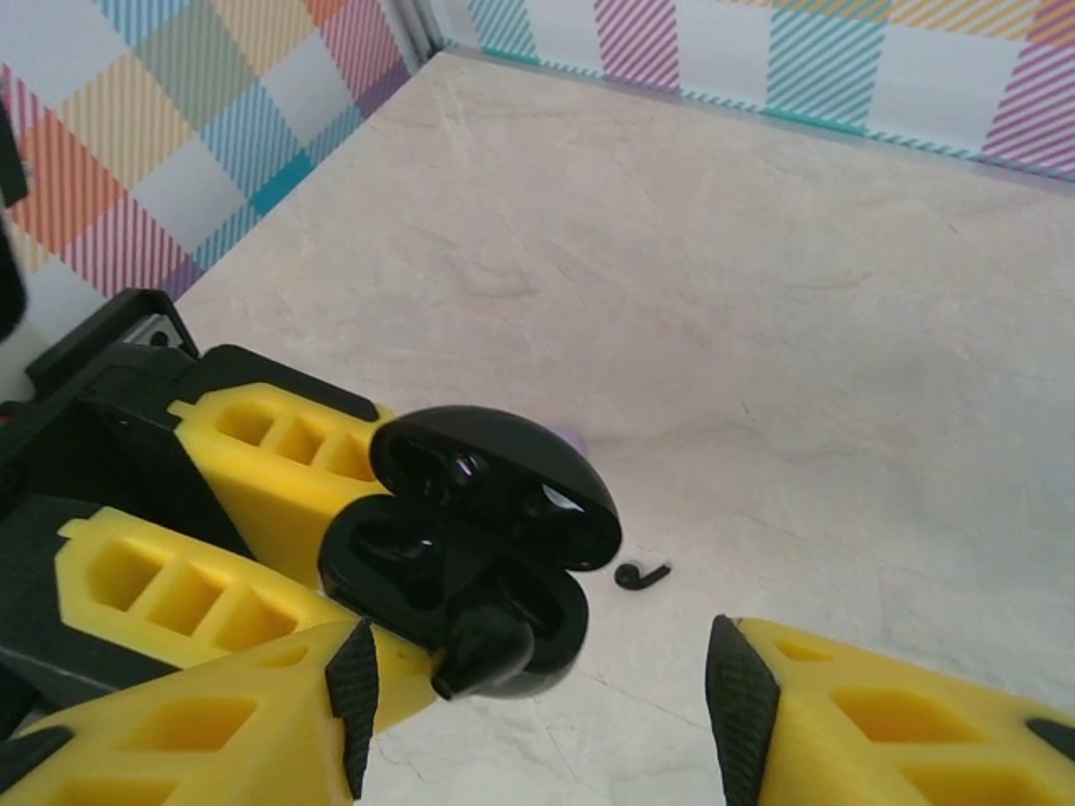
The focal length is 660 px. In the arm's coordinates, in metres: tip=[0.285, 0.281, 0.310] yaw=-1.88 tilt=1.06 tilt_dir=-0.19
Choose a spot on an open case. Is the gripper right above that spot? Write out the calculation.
Open case: pixel (471, 538)
Going straight down, the gripper lands at: (563, 680)
Error right in the picture ≈ -0.015 m
Error up in the picture ≈ 0.023 m
Picture right, in the arm's axes = (cos(yaw), sin(yaw)) = (cos(-1.88), sin(-1.88)) = (-0.304, -0.953)
Picture up, in the arm's axes = (-sin(yaw), cos(yaw)) = (0.953, -0.304)
Move = error right × picture right + error up × picture up = -0.015 × (-0.304, -0.953) + 0.023 × (0.953, -0.304) = (0.026, 0.007) m
Target = tip + move = (0.285, 0.281) + (0.026, 0.007) = (0.311, 0.288) m
Length of the move = √(0.026² + 0.007²) = 0.027 m
Lined up (within 0.02 m)? 0.027 ≥ 0.02, so no
